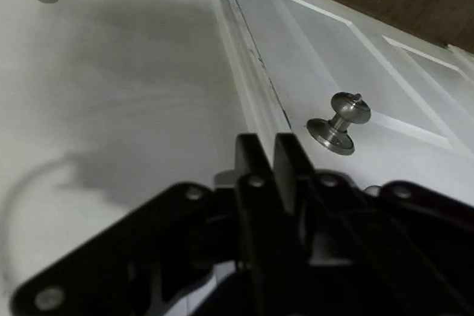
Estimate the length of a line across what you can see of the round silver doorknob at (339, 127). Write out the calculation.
Physical size ≈ 7.4 cm
Edge pixels: (322, 144), (365, 102)
Size in the image = sqrt((365 - 322)^2 + (144 - 102)^2) = 60 px
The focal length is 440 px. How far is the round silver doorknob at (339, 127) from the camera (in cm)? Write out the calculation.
Distance from the camera = focal length * physical size / size in the image = 440 * 7.4 / 60 = 54.3 cm
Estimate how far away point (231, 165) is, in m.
0.422
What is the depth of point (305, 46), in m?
0.885
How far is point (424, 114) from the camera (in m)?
0.845
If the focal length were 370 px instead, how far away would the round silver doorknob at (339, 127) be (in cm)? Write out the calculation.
Distance from the camera = focal length * physical size / size in the image = 370 * 7.4 / 60 = 45.6 cm
